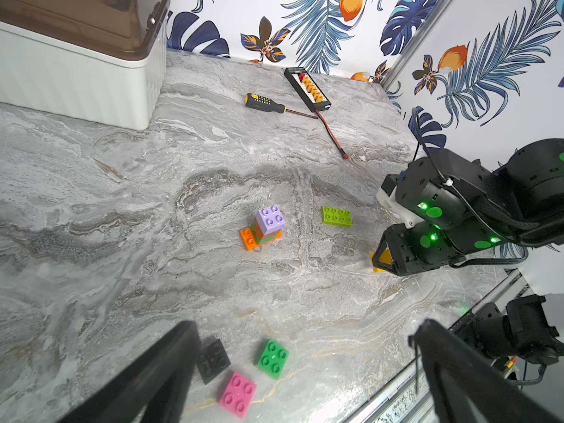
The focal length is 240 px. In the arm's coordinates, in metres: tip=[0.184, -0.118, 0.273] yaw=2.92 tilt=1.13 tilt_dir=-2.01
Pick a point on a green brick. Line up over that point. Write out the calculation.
Green brick: pixel (273, 358)
Going straight down, the gripper lands at: (223, 362)
Offset right in the image: about 0.061 m
Offset up in the image: about 0.005 m
Image right, in the arm's axes = (cos(yaw), sin(yaw)) = (cos(2.92), sin(2.92)) = (-0.976, 0.220)
Image up, in the arm's axes = (-sin(yaw), cos(yaw)) = (-0.220, -0.976)
Move = offset right * image right + offset up * image up = 0.061 * (-0.976, 0.220) + 0.005 * (-0.220, -0.976) = (-0.061, 0.009) m
Target = tip + move = (0.184, -0.118) + (-0.061, 0.009) = (0.123, -0.109) m
Length of the move = sqrt((-0.061)^2 + 0.009^2) = 0.062 m
Lined up to begin with (within 0.02 m)? 0.062 >= 0.02, so no
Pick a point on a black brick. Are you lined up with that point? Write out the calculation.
Black brick: pixel (213, 360)
Going straight down, the gripper lands at: (223, 362)
Offset right in the image: about -0.011 m
Offset up in the image: about 0.002 m
Image right, in the arm's axes = (cos(yaw), sin(yaw)) = (cos(2.92), sin(2.92)) = (-0.976, 0.220)
Image up, in the arm's axes = (-sin(yaw), cos(yaw)) = (-0.220, -0.976)
Move = offset right * image right + offset up * image up = -0.011 * (-0.976, 0.220) + 0.002 * (-0.220, -0.976) = (0.010, -0.004) m
Target = tip + move = (0.184, -0.118) + (0.010, -0.004) = (0.194, -0.122) m
Length of the move = sqrt(0.010^2 + (-0.004)^2) = 0.011 m
Lined up (within 0.02 m)? 0.011 < 0.02, so yes
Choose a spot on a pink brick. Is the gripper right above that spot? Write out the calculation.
Pink brick: pixel (237, 395)
Going straight down, the gripper lands at: (223, 362)
Offset right in the image: about 0.023 m
Offset up in the image: about -0.030 m
Image right, in the arm's axes = (cos(yaw), sin(yaw)) = (cos(2.92), sin(2.92)) = (-0.976, 0.220)
Image up, in the arm's axes = (-sin(yaw), cos(yaw)) = (-0.220, -0.976)
Move = offset right * image right + offset up * image up = 0.023 * (-0.976, 0.220) + (-0.030) * (-0.220, -0.976) = (-0.016, 0.034) m
Target = tip + move = (0.184, -0.118) + (-0.016, 0.034) = (0.168, -0.084) m
Length of the move = sqrt((-0.016)^2 + 0.034^2) = 0.038 m
Lined up (within 0.02 m)? 0.038 >= 0.02, so no
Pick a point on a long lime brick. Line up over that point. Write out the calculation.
Long lime brick: pixel (336, 216)
Going straight down, the gripper lands at: (223, 362)
Offset right in the image: about 0.173 m
Offset up in the image: about 0.234 m
Image right, in the arm's axes = (cos(yaw), sin(yaw)) = (cos(2.92), sin(2.92)) = (-0.976, 0.220)
Image up, in the arm's axes = (-sin(yaw), cos(yaw)) = (-0.220, -0.976)
Move = offset right * image right + offset up * image up = 0.173 * (-0.976, 0.220) + 0.234 * (-0.220, -0.976) = (-0.220, -0.190) m
Target = tip + move = (0.184, -0.118) + (-0.220, -0.190) = (-0.036, -0.308) m
Length of the move = sqrt((-0.220)^2 + (-0.190)^2) = 0.291 m
Lined up to begin with (within 0.02 m)? 0.291 >= 0.02, so no
